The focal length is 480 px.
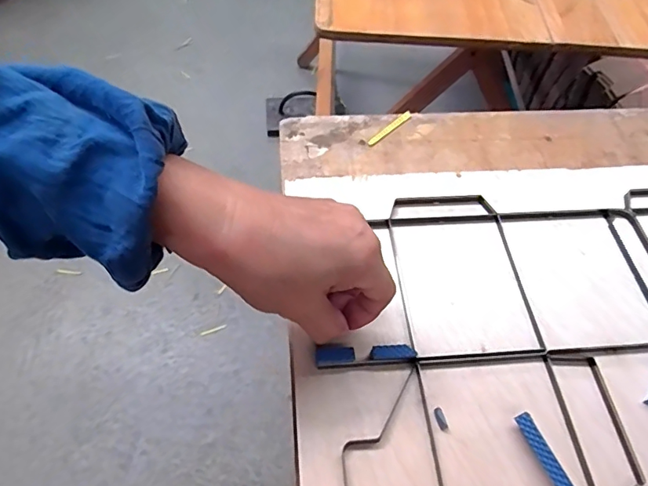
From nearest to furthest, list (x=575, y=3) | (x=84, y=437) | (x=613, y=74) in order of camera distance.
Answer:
1. (x=575, y=3)
2. (x=84, y=437)
3. (x=613, y=74)

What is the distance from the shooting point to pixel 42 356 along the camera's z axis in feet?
3.645

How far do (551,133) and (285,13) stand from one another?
1668mm

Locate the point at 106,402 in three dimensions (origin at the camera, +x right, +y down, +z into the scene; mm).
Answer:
(-468, 343, 1036)

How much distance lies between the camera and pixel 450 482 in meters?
0.278

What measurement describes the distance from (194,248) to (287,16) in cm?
187.0

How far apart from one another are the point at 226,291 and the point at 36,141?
3.362ft

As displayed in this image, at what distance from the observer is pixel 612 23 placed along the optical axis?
24.58 inches

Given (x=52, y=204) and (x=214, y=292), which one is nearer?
(x=52, y=204)

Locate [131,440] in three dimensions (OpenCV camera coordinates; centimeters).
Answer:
(-40.3, 41.3, 100.9)

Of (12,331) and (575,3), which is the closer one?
(575,3)

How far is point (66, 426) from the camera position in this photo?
1.018 metres

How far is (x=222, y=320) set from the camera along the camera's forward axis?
1166 millimetres

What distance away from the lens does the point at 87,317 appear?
3.819 feet

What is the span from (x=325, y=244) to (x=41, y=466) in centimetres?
103.0

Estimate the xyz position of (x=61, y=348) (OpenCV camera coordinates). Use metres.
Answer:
(-0.612, 0.246, 1.124)

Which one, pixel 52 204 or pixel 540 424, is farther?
pixel 540 424

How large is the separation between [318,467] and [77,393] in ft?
3.188

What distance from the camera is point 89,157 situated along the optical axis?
0.214 m

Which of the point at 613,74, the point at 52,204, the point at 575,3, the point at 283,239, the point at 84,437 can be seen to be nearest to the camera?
the point at 52,204

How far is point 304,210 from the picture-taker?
25.3 cm

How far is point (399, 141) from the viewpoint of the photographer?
46.0 centimetres

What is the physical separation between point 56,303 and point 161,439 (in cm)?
44.0
